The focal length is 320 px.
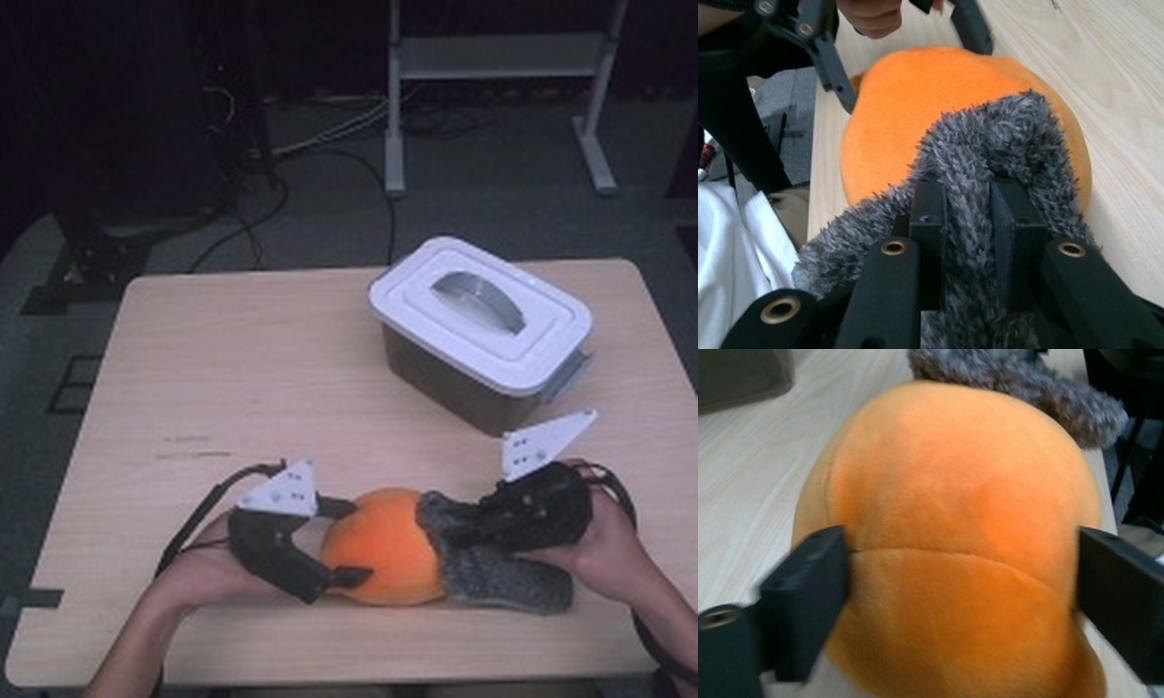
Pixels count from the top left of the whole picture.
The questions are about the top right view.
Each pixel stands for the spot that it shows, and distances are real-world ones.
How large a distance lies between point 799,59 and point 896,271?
147.3 centimetres

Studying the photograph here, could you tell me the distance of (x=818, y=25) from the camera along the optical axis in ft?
0.540

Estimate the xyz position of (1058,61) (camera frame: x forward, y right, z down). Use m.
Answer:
(0.274, 0.111, -0.098)

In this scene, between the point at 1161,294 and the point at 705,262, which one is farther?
the point at 705,262

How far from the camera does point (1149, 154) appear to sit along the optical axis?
0.202 metres

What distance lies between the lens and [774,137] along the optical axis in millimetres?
1358

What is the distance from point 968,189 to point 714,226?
0.952 feet

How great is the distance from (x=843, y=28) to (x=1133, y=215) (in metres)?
0.374

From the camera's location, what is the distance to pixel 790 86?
5.247ft

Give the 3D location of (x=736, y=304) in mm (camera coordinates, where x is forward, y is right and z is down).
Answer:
(254, -158, 106)

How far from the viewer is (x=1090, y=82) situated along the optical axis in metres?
0.252

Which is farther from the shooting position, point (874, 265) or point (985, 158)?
point (985, 158)

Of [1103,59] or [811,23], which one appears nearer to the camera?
[811,23]

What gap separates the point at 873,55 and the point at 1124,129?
9.93 inches

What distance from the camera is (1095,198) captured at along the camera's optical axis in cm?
19.4

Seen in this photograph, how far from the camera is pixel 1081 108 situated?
23.8 centimetres

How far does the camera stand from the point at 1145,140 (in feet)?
0.688
